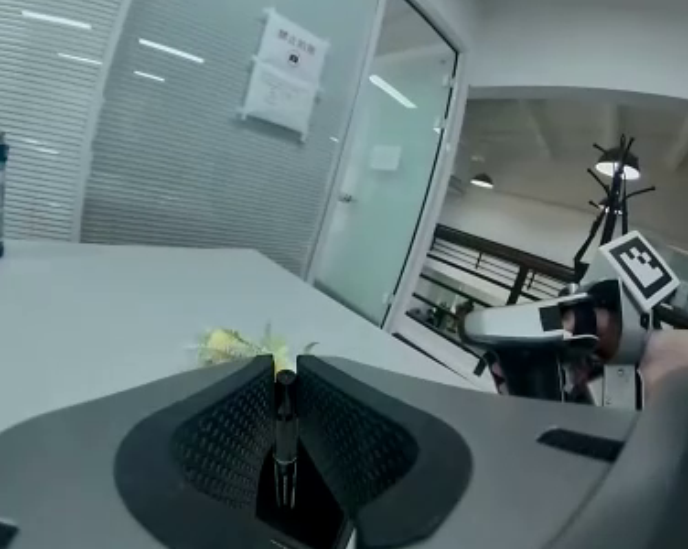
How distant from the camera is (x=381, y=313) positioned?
7.409 ft

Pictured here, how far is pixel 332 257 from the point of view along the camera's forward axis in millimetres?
2419

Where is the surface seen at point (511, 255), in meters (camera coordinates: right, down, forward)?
(1.166, -0.097, 1.852)

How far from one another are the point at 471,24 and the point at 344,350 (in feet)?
8.559

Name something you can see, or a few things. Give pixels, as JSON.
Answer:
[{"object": "thin black marker", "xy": [284, 452]}]

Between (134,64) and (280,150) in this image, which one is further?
(280,150)

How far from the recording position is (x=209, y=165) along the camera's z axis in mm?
922

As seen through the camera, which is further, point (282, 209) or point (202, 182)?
point (282, 209)

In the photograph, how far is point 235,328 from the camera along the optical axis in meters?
0.487

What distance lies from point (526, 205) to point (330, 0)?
5.371 metres

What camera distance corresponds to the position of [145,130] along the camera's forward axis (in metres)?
0.711

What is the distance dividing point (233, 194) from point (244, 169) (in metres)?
0.118

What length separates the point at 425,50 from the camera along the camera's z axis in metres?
1.714

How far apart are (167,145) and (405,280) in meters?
1.820

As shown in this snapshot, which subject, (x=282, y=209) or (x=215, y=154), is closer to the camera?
(x=215, y=154)

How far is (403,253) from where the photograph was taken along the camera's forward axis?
2.121 metres

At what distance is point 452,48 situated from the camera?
1.688 m

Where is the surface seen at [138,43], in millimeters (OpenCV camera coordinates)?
(-673, -769, 552)
